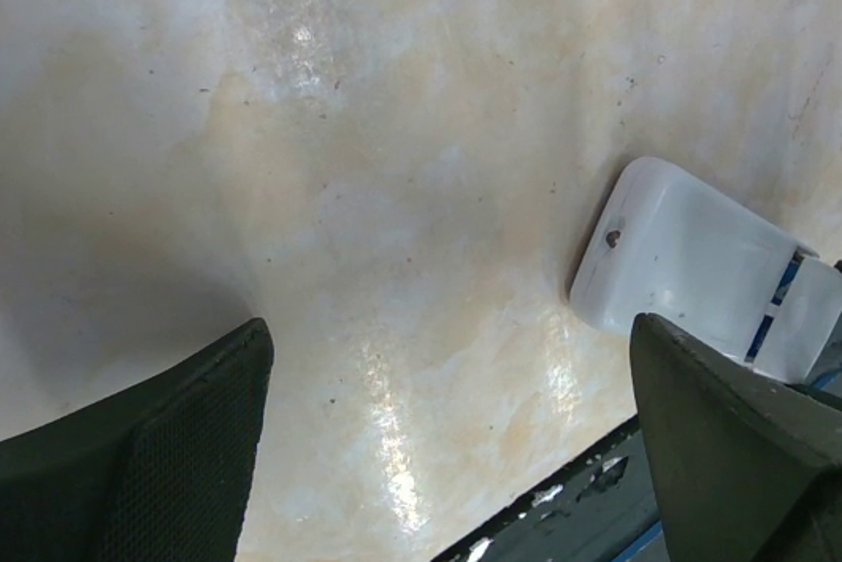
1. I need the approach-axis distance from the fingertips to the remote control at (684, 257). In centimeters, please. Reply in plain English.
Estimated 5.6 cm.
2. Relative to the gripper, is the remote control at (684, 257) on the left? Return a boolean.
False
